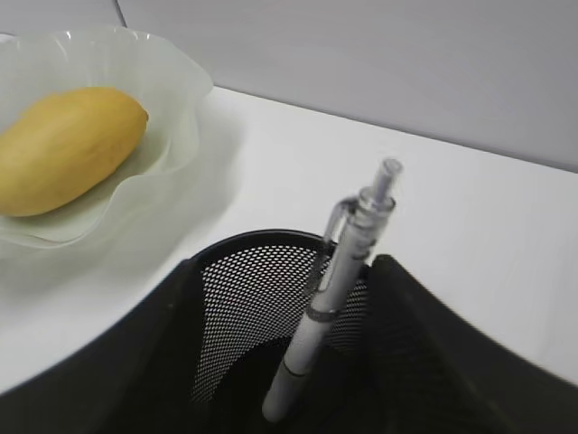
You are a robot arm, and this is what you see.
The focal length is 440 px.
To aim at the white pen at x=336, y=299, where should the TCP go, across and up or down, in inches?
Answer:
0.6 inches right and 0.3 inches down, roughly.
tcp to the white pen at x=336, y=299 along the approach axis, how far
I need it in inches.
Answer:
0.2 inches in the pointing direction.
